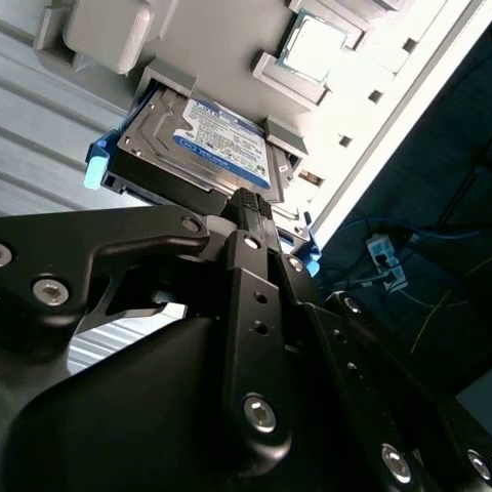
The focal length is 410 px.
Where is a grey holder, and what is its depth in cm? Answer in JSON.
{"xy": [103, 31], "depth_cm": 16.0}
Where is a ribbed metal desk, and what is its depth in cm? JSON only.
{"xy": [0, 134], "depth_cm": 33.4}
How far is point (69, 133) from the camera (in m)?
0.33
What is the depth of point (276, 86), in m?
0.29
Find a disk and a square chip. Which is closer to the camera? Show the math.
Disk: at (205, 138), depth ≈ 22.9 cm
Square chip: at (317, 46), depth ≈ 27.5 cm
Depths: 22.9 < 27.5
Closer to the camera: disk
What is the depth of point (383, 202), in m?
1.25
